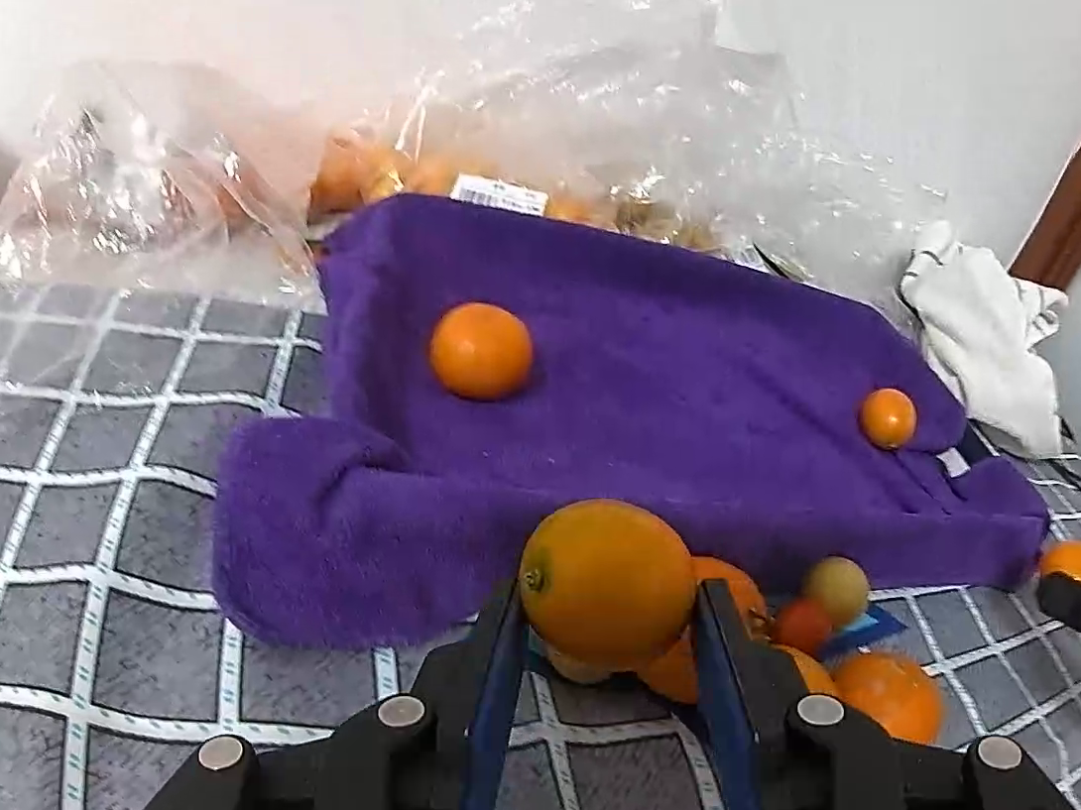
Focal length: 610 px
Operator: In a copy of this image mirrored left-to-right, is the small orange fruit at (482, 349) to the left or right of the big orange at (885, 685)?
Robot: right
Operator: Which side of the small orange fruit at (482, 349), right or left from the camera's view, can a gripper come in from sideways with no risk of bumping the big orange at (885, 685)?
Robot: left
